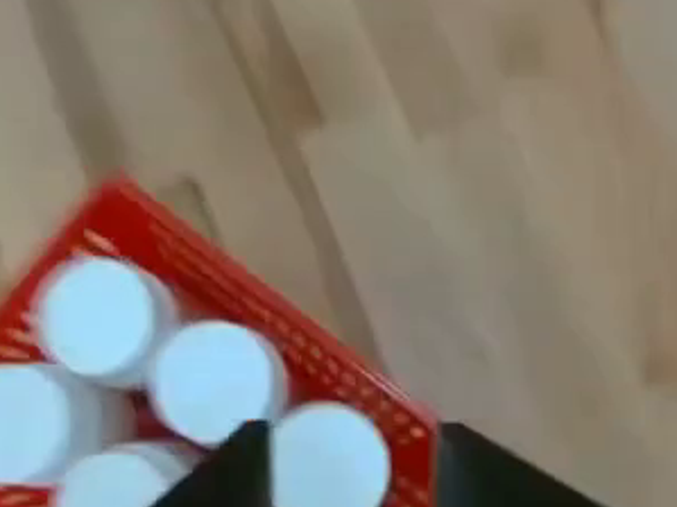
Width-wise, the plain white pill bottle near x=105, y=308 comes in at 3.9 centimetres.
The estimated distance from the plain white pill bottle near x=105, y=308 to the red basket near x=125, y=227 is 4.1 centimetres.
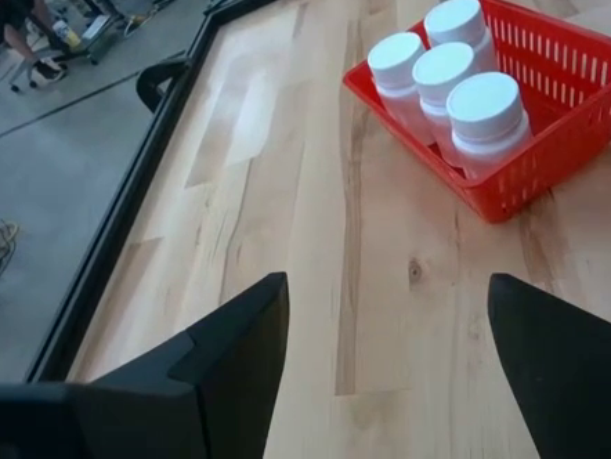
Width-wise, the cap near x=445, y=65 comes in at 3.8 centimetres.
The estimated distance from the cap near x=445, y=65 to the carried bottle near x=454, y=24 is 3.9 centimetres.
